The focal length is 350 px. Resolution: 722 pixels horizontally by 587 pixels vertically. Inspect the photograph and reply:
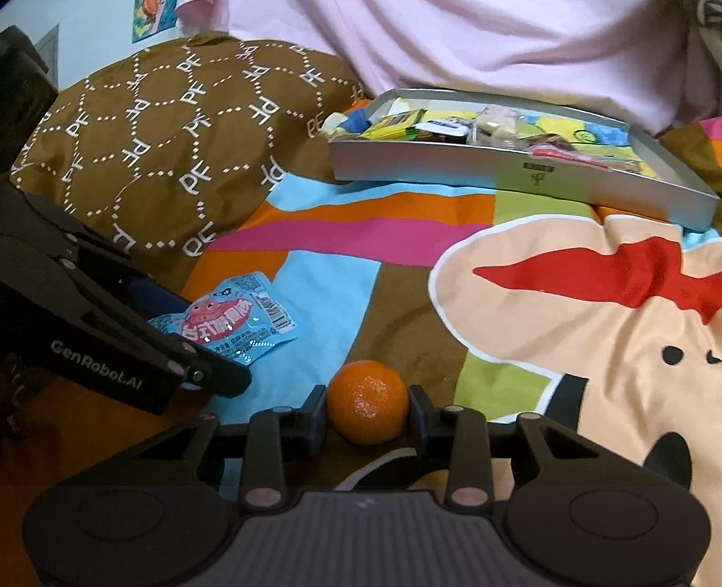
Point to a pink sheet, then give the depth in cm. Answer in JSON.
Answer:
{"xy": [459, 32], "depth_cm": 37.5}

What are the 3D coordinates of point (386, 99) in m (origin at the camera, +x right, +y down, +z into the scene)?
(0.031, -0.252, 0.407)

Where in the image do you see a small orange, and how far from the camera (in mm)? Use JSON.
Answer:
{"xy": [368, 400], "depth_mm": 119}

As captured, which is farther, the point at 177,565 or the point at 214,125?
the point at 214,125

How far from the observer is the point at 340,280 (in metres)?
0.21

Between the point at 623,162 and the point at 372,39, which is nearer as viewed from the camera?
the point at 623,162

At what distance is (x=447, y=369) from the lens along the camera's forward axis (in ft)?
0.56

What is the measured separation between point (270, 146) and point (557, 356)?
0.29 meters

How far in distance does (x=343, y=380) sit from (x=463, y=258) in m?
0.12

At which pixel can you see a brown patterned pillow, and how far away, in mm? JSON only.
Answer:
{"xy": [173, 137], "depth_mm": 287}

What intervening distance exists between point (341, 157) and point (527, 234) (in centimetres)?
15.7

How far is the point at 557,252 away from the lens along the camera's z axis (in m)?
0.19

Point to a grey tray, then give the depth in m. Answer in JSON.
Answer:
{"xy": [506, 177], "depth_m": 0.238}

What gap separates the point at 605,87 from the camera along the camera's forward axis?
1.091 ft

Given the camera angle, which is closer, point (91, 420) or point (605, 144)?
point (91, 420)

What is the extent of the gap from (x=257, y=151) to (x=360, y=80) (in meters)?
0.23

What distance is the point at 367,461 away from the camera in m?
0.12

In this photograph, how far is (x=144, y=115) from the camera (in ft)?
0.96

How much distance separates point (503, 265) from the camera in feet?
0.65

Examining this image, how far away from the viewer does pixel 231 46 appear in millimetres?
363

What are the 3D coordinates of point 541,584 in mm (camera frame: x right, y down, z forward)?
(25, 39, 31)
